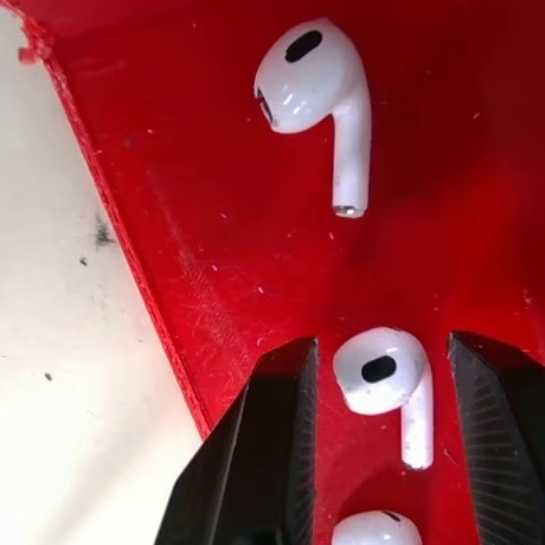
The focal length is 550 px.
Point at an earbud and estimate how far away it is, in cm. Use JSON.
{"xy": [310, 75], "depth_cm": 9.2}
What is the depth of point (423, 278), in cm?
11.6
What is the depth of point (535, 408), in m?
0.07
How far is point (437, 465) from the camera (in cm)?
12.6
